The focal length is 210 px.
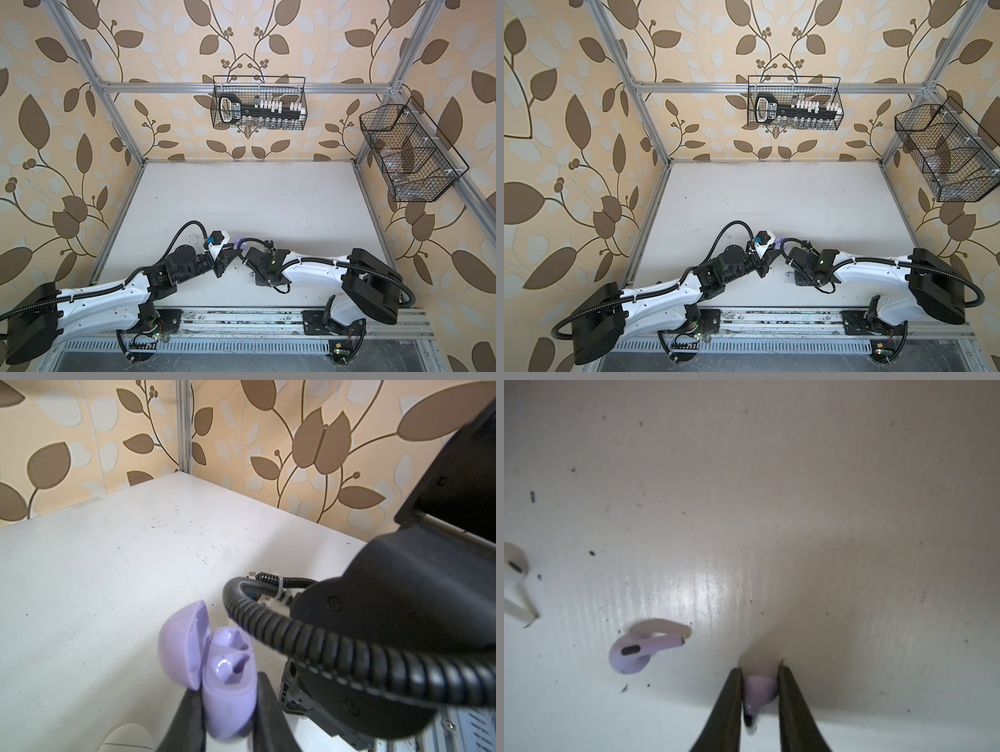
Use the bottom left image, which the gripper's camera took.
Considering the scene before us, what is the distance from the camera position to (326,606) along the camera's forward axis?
0.090m

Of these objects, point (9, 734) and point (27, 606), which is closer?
point (9, 734)

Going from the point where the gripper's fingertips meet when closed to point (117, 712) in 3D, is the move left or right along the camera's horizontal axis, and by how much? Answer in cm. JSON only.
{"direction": "left", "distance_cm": 13.2}

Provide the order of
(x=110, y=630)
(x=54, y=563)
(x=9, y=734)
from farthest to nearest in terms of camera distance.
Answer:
(x=54, y=563) > (x=110, y=630) > (x=9, y=734)

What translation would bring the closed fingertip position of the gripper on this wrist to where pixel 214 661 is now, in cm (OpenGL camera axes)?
(-0.4, 1.6, 1.5)

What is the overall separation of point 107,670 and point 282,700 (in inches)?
8.29

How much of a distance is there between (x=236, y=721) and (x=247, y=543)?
42.8 centimetres

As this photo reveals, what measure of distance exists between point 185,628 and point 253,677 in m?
0.032

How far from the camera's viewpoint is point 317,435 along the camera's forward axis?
1.896ft

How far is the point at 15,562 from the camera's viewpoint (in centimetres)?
33.1

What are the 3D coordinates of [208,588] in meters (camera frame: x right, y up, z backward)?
(-0.073, -0.037, -0.365)

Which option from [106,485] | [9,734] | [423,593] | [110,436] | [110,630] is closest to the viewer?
[423,593]

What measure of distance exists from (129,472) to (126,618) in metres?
0.516

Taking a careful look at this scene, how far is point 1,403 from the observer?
347mm

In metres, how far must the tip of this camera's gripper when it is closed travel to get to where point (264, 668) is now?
0.204

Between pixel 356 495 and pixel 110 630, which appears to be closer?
pixel 110 630

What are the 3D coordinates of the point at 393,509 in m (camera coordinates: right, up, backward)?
(0.376, 0.139, -0.577)

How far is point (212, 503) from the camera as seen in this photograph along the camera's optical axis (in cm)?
60.8

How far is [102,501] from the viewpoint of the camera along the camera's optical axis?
20.73 inches

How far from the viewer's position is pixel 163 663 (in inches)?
3.16

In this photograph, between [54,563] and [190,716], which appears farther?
[54,563]

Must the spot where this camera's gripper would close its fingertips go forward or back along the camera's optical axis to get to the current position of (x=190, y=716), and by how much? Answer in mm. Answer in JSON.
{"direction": "back", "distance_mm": 27}

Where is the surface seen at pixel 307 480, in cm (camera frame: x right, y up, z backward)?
(17.5, 24.0, -64.3)

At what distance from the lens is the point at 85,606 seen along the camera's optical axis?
29.5 centimetres

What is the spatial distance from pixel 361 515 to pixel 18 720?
0.755 meters

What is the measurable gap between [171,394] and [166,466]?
20.4cm

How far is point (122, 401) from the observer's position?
52.8cm
